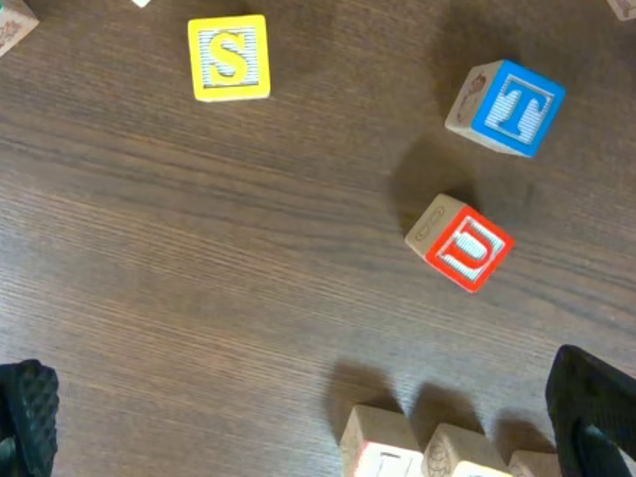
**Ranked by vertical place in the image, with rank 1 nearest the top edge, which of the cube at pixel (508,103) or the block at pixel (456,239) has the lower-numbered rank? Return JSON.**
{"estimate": "the cube"}

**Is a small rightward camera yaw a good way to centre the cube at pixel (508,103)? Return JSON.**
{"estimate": "yes"}

